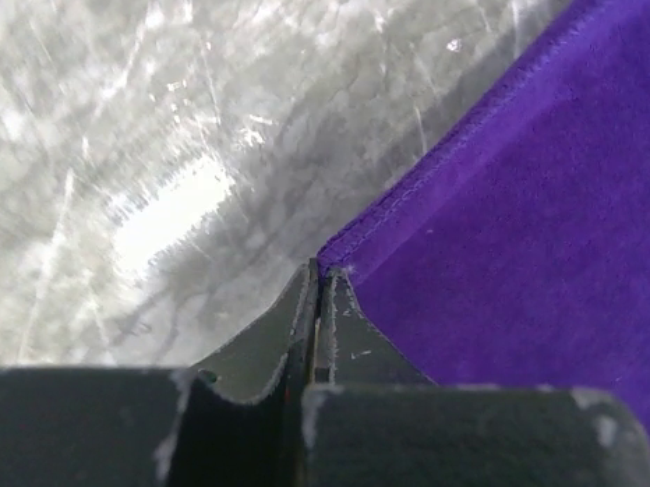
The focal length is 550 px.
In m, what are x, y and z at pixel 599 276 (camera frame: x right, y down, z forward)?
(0.135, 0.017, 0.264)

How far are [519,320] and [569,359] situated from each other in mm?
35

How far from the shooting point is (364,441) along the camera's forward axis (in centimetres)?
3.2

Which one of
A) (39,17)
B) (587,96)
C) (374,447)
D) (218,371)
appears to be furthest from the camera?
(587,96)

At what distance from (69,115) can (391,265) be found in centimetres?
15.2

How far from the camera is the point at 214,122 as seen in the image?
23.4 cm

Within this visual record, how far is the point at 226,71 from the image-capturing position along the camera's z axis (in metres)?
0.232

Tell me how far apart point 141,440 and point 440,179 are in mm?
226

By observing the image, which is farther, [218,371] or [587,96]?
[587,96]

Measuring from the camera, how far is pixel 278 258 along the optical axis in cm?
24.6

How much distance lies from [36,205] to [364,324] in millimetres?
182

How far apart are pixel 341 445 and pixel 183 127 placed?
0.717 feet

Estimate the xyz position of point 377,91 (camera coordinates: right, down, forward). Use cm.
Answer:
(2.3, -6.8, 24.1)

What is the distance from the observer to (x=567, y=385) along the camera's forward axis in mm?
271

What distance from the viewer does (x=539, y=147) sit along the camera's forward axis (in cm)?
25.0

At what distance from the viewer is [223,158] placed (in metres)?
0.237

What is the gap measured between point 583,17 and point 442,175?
100 millimetres

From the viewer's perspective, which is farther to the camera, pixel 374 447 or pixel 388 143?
pixel 388 143

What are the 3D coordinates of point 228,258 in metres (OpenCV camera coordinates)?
(-0.042, 0.007, 0.243)

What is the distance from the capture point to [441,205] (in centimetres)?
24.8

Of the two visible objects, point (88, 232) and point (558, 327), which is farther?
point (558, 327)

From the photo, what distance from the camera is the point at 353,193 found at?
246mm

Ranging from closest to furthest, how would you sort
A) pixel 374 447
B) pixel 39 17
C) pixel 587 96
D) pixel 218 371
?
pixel 374 447
pixel 218 371
pixel 39 17
pixel 587 96
